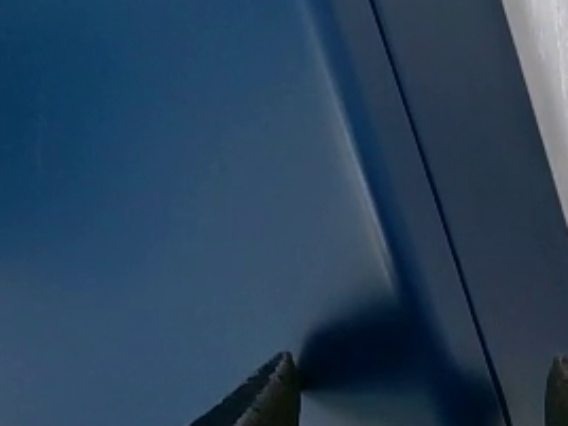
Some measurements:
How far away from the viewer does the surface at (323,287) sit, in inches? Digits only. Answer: 5.6
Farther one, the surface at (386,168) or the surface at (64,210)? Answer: surface at (64,210)
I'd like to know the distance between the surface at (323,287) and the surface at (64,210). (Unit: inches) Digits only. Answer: 2.5
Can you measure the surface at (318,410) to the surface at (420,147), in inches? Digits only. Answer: 2.0
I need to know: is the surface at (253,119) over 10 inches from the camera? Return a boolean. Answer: false
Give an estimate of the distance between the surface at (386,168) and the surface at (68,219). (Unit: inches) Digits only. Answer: 3.0
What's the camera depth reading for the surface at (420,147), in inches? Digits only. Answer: 5.4
